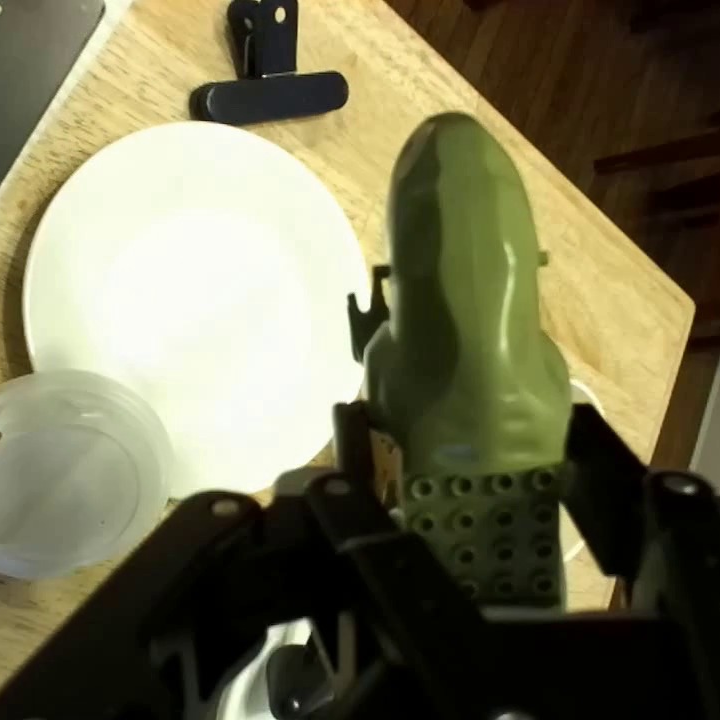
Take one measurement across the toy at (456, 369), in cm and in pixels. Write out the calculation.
Actual size ≈ 4.1 cm
Opposite edges: (364, 387), (559, 350)
Apparent size = sqrt((559 - 364)^2 + (387 - 350)^2) = 198 px
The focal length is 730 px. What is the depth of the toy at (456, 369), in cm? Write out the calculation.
Depth = focal length * actual size / apparent size = 730 * 4.1 / 198 = 15.1 cm
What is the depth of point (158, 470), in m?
0.32
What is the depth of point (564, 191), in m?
0.50
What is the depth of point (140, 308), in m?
0.33
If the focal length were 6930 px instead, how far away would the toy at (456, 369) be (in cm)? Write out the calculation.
Depth = focal length * actual size / apparent size = 6930 * 4.1 / 198 = 143.5 cm
